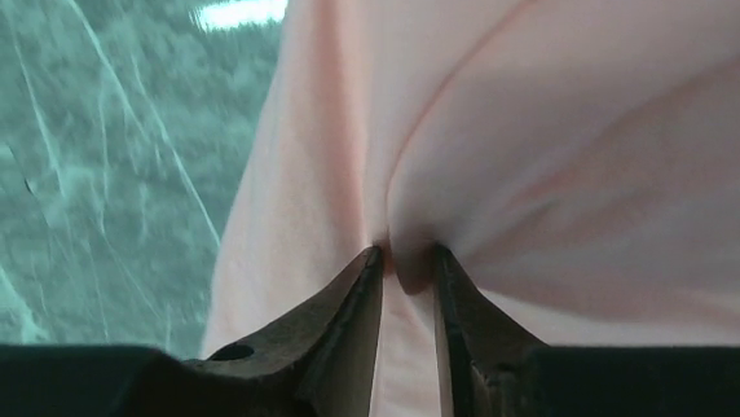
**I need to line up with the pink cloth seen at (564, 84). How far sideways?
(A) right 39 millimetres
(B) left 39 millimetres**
A

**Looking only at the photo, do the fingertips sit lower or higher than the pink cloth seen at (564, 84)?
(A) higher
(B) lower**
B

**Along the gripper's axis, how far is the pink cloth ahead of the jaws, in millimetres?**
17 millimetres

